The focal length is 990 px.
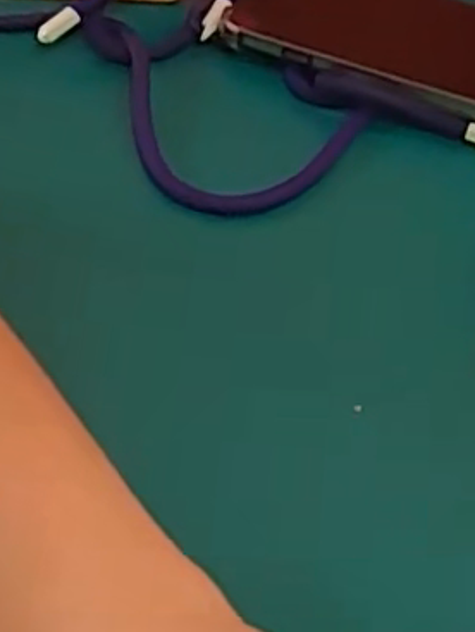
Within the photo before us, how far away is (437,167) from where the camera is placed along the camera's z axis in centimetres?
39.9

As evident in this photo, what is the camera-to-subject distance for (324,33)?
0.47 meters

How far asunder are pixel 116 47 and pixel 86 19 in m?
0.02

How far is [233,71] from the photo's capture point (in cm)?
44.2

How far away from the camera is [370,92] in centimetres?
40.8

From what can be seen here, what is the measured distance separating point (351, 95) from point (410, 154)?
0.04m

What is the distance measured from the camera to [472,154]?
0.40m

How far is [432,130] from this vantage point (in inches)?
16.06

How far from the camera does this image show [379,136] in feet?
1.34

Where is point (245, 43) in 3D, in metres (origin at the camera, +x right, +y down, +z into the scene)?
(0.003, -0.122, 0.432)

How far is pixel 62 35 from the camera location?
437 mm

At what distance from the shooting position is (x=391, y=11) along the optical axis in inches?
18.20

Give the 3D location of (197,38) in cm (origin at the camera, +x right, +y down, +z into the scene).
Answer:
(-1.9, -12.8, 44.9)

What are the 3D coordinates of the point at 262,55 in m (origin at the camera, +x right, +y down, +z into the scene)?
(0.011, -0.116, 0.433)
